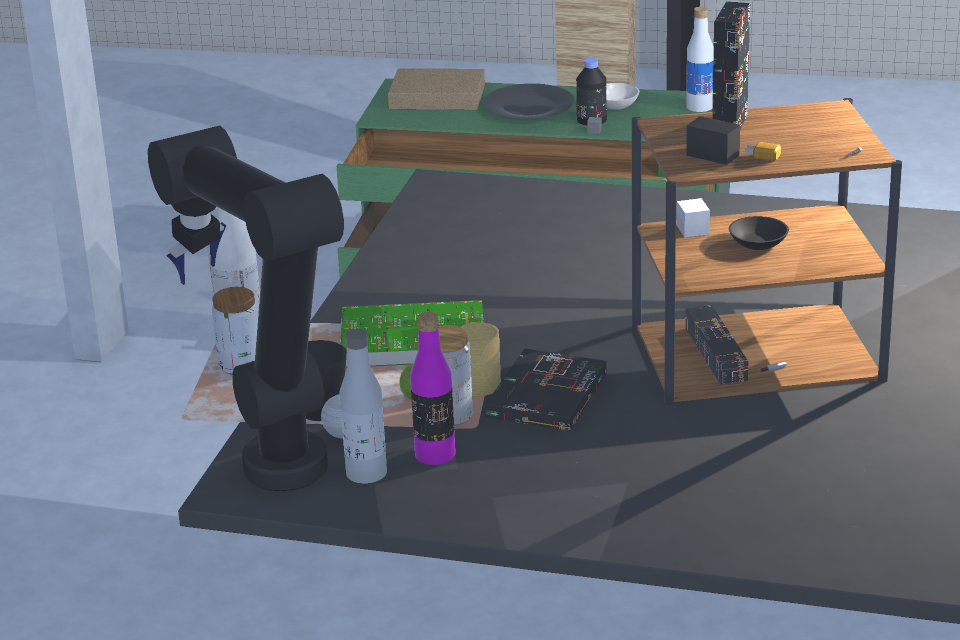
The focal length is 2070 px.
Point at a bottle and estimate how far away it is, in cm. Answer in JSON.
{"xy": [432, 396], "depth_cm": 298.0}
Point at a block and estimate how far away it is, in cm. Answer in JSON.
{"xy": [693, 217], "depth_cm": 322.4}
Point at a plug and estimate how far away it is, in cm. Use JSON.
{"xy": [764, 151], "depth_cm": 303.7}
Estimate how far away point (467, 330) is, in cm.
321.6
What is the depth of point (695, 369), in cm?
323.6
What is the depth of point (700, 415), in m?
3.129
